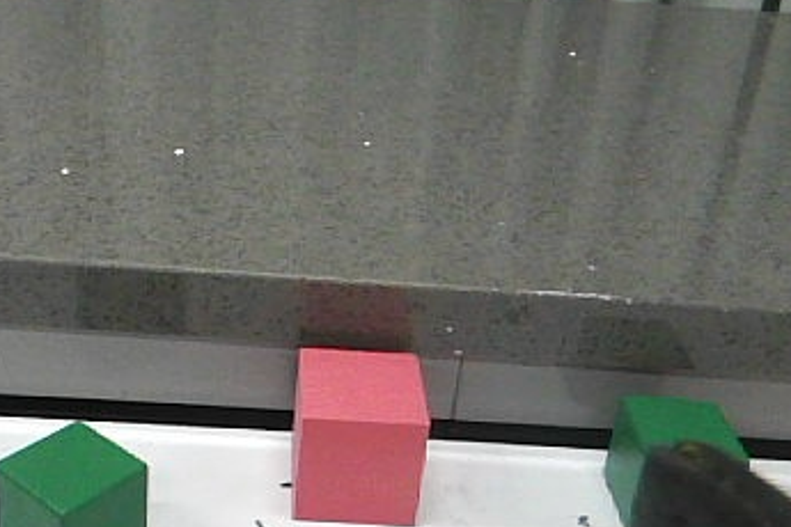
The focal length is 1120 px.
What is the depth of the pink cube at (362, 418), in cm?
53.7
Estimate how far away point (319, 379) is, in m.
0.540
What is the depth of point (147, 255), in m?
0.566
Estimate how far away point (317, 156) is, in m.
0.698
